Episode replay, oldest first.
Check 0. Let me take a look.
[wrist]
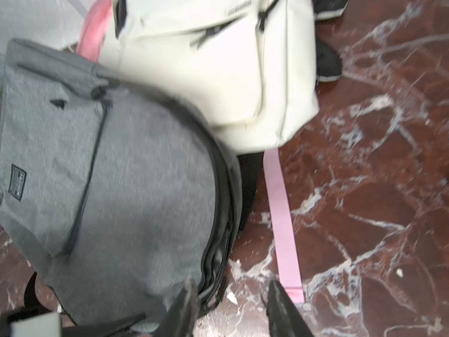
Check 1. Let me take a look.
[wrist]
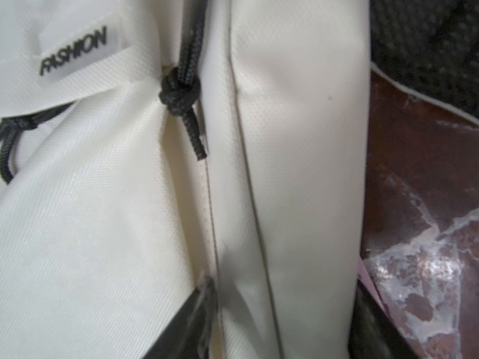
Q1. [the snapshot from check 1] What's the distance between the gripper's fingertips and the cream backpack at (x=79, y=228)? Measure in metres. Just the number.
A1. 0.089

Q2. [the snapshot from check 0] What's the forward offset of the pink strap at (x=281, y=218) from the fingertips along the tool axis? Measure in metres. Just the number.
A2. 0.151

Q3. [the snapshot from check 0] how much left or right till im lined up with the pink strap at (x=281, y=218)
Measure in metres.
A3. right: 0.066

